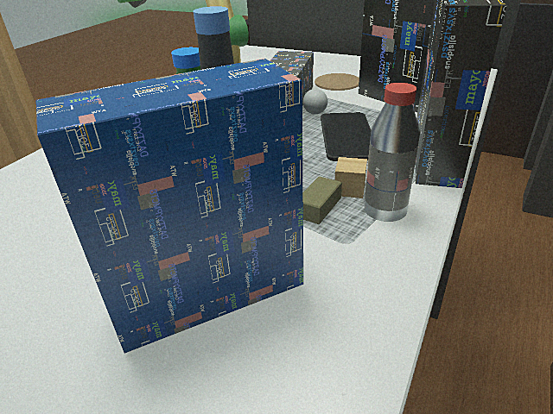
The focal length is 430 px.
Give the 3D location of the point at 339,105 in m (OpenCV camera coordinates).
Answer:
(0.113, -0.184, 0.778)

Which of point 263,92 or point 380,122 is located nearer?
point 263,92

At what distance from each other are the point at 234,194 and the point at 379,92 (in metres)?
0.543

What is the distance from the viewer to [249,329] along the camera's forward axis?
377 mm

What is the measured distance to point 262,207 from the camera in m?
0.344

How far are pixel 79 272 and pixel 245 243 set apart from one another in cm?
20.3

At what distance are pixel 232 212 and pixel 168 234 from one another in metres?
0.052

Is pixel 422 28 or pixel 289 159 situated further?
pixel 422 28

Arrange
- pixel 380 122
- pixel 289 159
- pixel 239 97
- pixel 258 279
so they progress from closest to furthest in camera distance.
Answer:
1. pixel 239 97
2. pixel 289 159
3. pixel 258 279
4. pixel 380 122

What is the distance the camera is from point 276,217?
1.170 feet

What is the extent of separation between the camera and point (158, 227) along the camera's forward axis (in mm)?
311

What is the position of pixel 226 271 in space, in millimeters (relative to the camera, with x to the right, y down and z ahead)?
(-42, 54, 363)

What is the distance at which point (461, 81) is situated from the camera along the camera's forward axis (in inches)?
18.46

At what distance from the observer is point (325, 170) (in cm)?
59.3

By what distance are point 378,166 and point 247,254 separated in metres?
0.184

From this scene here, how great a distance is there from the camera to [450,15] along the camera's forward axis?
17.16 inches

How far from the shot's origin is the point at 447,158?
0.523 meters

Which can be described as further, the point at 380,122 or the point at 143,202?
the point at 380,122

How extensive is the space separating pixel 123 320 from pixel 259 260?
0.392 ft

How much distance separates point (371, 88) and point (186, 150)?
1.914ft

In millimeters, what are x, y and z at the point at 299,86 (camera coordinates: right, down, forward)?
(16, -85, 303)

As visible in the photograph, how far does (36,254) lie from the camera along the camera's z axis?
472 mm

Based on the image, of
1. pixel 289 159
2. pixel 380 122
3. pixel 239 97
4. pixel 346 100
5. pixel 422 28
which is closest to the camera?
pixel 239 97
